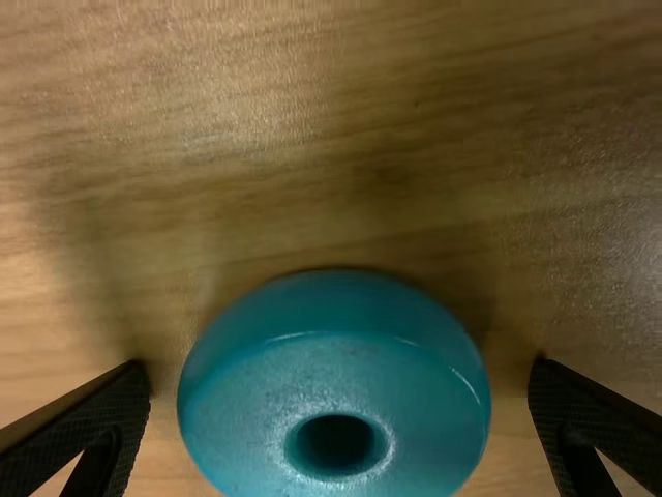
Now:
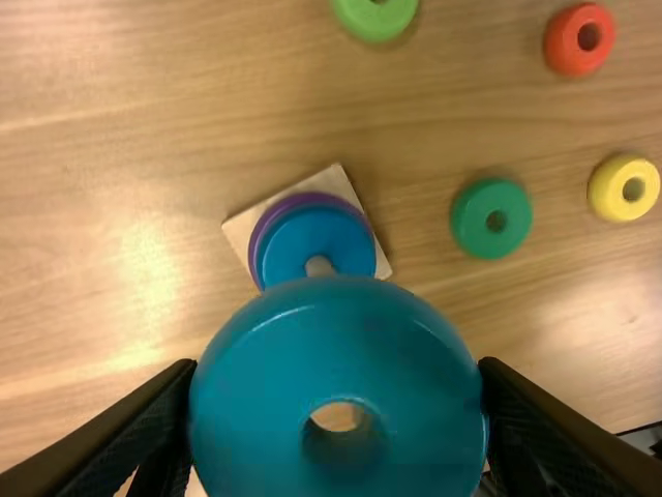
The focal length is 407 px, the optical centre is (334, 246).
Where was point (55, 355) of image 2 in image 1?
out of view
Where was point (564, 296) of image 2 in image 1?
out of view
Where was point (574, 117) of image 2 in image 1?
out of view
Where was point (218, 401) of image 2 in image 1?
moved
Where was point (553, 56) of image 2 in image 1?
out of view
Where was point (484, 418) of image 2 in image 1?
on the gripper
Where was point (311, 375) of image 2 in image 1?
moved
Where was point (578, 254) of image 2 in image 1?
out of view
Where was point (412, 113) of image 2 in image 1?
out of view
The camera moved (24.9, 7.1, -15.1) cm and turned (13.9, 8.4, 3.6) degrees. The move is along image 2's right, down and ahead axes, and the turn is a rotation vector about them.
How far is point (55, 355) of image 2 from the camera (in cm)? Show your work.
In image 1: out of view, so can't triangulate
Estimated depth ~ 27.0 cm
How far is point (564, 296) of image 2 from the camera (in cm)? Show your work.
In image 1: out of view, so can't triangulate
Estimated depth ~ 32.6 cm
